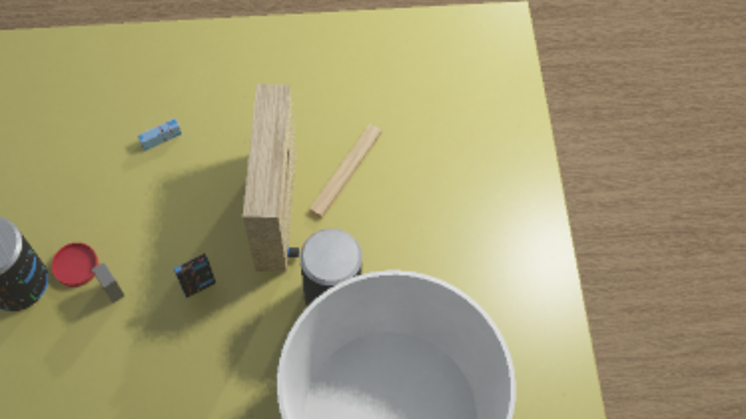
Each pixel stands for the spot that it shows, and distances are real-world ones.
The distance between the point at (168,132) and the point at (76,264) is 7.8 in.
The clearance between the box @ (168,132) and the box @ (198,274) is 7.7 in.
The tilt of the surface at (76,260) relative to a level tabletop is 0°.
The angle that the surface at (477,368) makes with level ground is 81°.
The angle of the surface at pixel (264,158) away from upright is 90°.
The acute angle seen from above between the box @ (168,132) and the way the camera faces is 58°.
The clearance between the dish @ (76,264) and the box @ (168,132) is 5.6 in.
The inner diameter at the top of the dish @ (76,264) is 2.0 in.
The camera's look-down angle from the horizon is 64°.
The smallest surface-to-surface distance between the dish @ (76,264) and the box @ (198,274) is 4.2 in.
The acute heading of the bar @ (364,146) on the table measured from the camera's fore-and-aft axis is 28°.
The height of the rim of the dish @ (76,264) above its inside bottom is 0.3 in.
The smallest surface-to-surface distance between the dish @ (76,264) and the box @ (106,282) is 0.6 in.
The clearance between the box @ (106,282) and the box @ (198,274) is 2.7 in.
